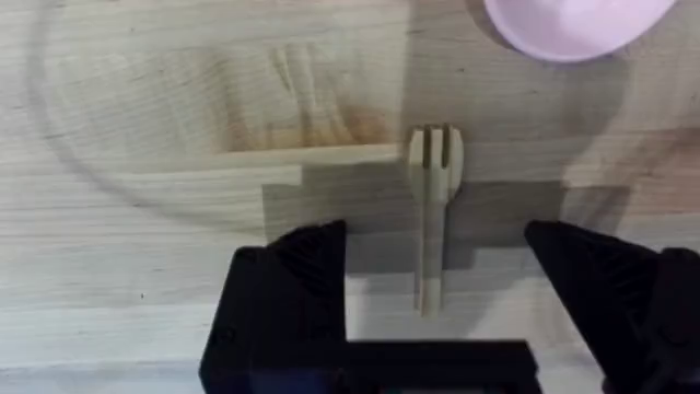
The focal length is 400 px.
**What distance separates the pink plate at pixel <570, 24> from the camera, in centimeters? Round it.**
It's 16cm away.

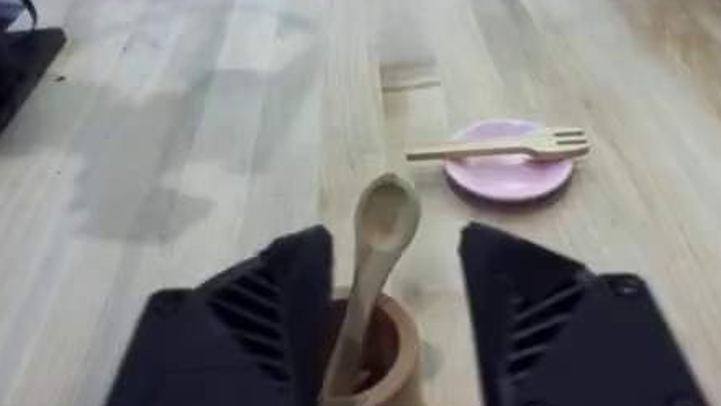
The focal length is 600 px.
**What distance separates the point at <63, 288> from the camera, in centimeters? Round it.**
It's 34cm away.

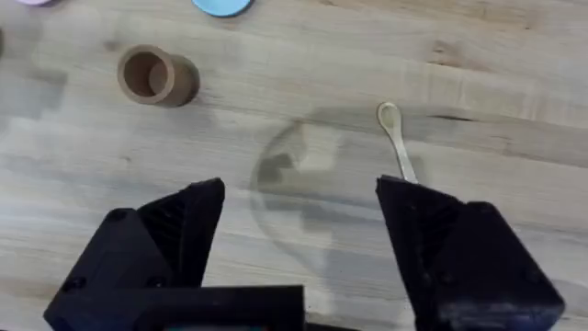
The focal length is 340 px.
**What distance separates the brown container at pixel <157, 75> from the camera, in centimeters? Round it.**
It's 39cm away.

